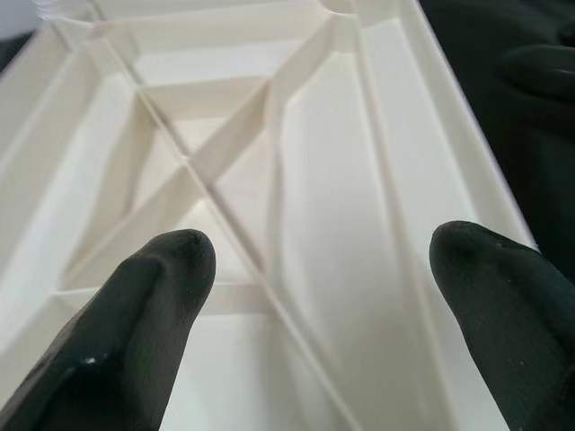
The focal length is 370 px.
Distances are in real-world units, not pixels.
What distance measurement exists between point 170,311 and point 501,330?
2.58 inches

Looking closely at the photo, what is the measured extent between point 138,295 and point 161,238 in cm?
2.6

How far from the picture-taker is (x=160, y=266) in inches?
2.85

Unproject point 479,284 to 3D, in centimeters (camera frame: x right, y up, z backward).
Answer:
(4.2, -1.5, -7.9)

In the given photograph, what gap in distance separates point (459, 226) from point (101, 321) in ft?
0.266

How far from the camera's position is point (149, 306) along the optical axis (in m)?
0.064

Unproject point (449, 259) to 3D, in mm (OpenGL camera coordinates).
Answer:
(41, -11, -92)

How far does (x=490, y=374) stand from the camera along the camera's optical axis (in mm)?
76

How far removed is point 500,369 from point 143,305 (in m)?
0.070

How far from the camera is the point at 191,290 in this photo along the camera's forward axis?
8.6cm

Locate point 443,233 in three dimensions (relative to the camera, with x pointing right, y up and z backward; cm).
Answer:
(4.0, -0.5, -9.5)

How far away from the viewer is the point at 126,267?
0.071 meters

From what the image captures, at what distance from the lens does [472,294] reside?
82 mm

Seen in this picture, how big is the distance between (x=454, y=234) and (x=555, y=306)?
0.032m

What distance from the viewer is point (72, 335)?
57 millimetres

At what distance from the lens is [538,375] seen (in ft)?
0.204

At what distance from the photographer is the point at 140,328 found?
6.1 centimetres
